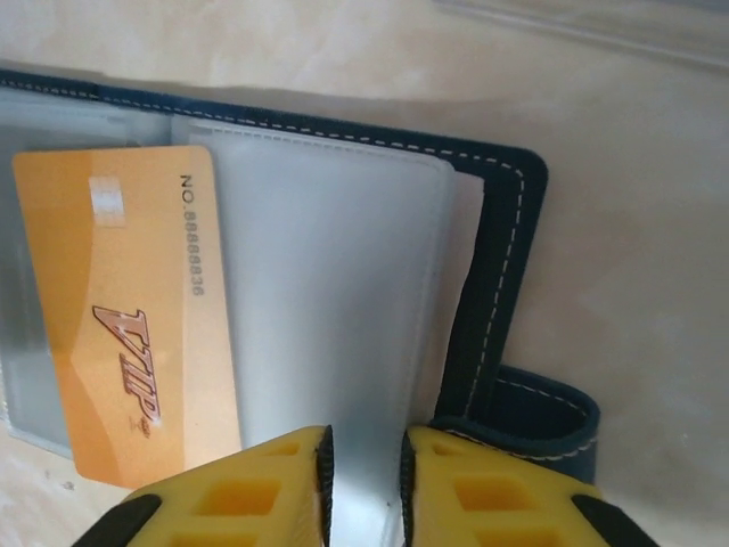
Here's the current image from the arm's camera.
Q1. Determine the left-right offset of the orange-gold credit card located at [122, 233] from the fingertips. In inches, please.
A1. left: 2.2 inches

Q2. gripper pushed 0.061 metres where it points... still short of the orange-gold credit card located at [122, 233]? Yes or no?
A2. no

